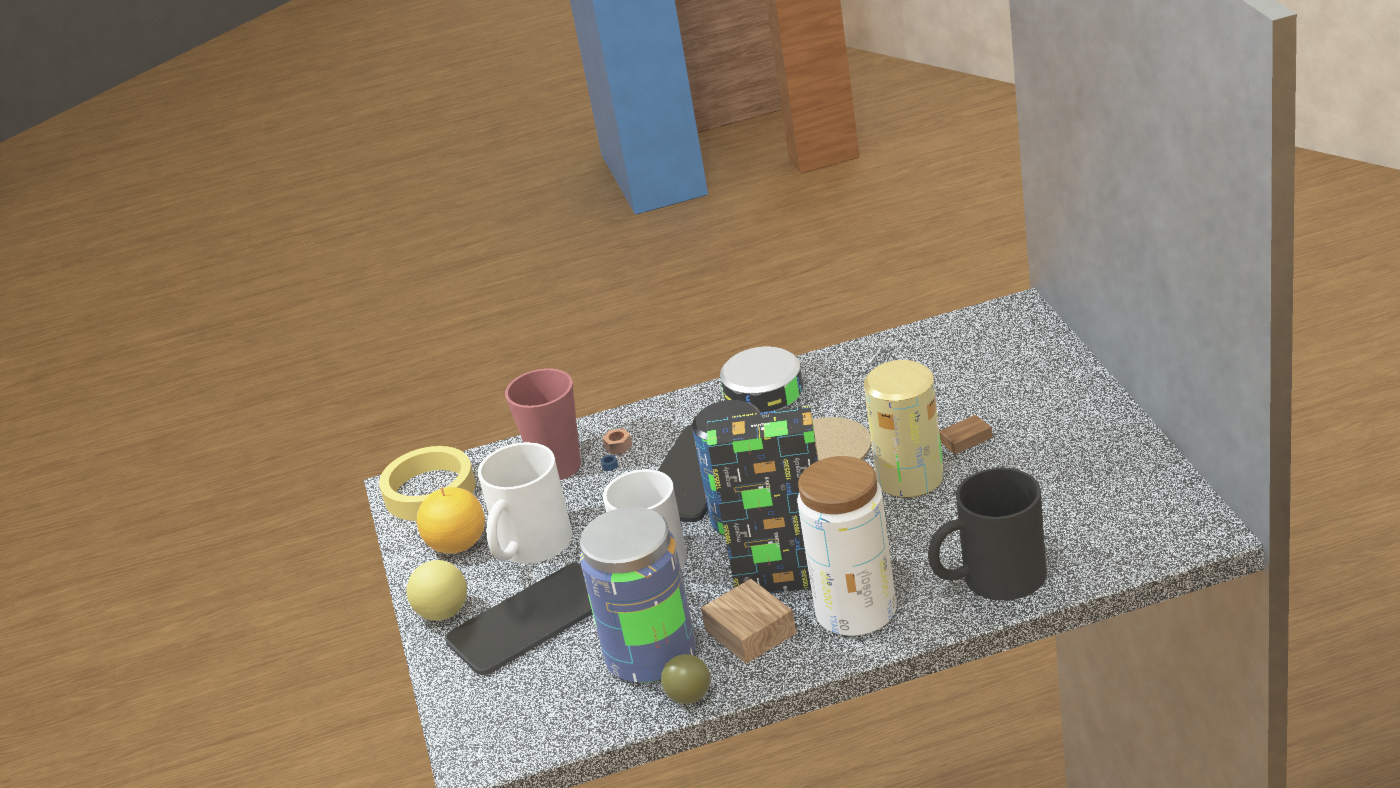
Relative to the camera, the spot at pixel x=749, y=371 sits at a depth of 6.8 feet.
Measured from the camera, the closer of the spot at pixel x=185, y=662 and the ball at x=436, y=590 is the ball at x=436, y=590.
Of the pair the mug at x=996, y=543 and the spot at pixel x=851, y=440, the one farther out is the spot at pixel x=851, y=440.
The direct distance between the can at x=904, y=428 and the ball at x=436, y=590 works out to 1.5 feet.
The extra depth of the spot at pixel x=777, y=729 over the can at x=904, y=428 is 3.3 feet.
